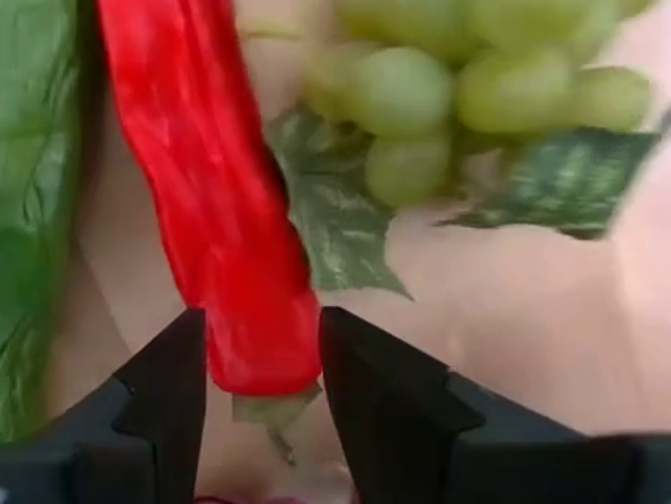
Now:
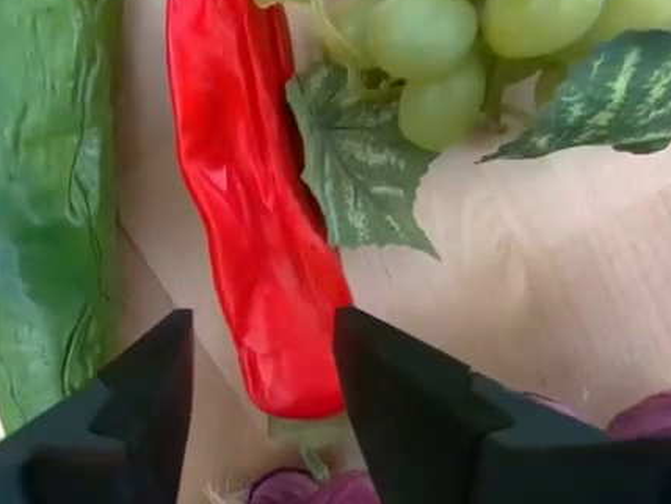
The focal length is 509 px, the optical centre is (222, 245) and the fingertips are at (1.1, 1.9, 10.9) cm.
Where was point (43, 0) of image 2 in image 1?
out of view
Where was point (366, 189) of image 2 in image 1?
[339, 233]
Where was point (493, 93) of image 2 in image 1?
[456, 161]
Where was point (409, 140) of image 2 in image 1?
[375, 194]
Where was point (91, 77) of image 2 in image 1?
[67, 81]
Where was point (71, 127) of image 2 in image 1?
[37, 129]
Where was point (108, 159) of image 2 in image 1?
[72, 169]
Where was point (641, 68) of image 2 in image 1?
[588, 161]
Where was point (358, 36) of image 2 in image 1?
[341, 89]
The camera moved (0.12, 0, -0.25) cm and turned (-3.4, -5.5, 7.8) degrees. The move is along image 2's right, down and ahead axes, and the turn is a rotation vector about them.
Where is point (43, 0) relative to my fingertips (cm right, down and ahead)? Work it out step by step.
Same point in image 1: out of view, so can't triangulate
Depth by eye ≈ 9.8 cm
Right of the camera = (x − centre x) × depth ÷ focal length = (43 − 222) × 9.8 ÷ 509 = -3.4 cm
Down from the camera = (y − centre y) × depth ÷ focal length = (0 − 245) × 9.8 ÷ 509 = -4.7 cm
From the fingertips = (right, down, depth) − fingertips = (-3.4, -4.7, 9.8) − (1.1, 1.9, 10.9) = (-4.5, -6.6, -1.1) cm
Is that point where the fingertips would close? no
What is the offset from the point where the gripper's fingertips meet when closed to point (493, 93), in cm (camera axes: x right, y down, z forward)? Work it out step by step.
Same point in image 1: (456, 161)
Lens distortion: small
Corrected for the turn = (456, 161) rotated by (3.4, 5.5, -7.8) degrees = (505, 88)
Disparity in x = 505 − 493 = 12 px
Pixels from centre = 505 − 222 = 283 px
Depth = (focal length × move right − pixels from centre × move ahead) ÷ disparity = (509 × 0.12 − 283 × (-0.25)) ÷ 12 = (61.08 − (-70.75)) ÷ 12 = 131.83 ÷ 12 = 11.0 cm
Right of the camera = (x − centre x) × depth ÷ focal length = (493 − 222) × 11.0 ÷ 509 = 5.9 cm
Down from the camera = (y − centre y) × depth ÷ focal length = (93 − 245) × 11.0 ÷ 509 = -3.3 cm
From the fingertips = (right, down, depth) − fingertips = (5.9, -3.3, 11.0) − (1.1, 1.9, 10.9) = (4.8, -5.2, 0.1) cm
Is that point where the fingertips would close? no
